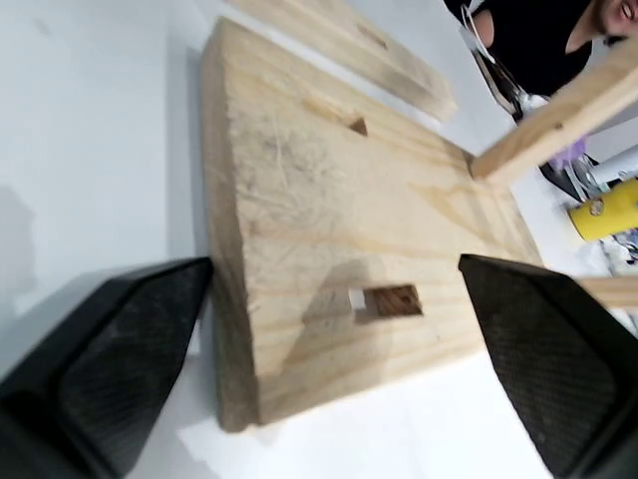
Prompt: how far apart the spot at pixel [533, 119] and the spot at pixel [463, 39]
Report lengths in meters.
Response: ~0.478 meters

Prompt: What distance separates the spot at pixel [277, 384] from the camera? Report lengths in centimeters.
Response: ~7.6 centimeters

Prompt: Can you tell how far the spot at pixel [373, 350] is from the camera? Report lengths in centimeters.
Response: ~9.9 centimeters

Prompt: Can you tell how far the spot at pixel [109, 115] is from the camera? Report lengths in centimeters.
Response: ~9.6 centimeters

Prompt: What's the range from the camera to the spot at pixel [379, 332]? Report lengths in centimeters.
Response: ~10.3 centimeters

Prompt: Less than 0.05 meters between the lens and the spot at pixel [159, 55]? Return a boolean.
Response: false

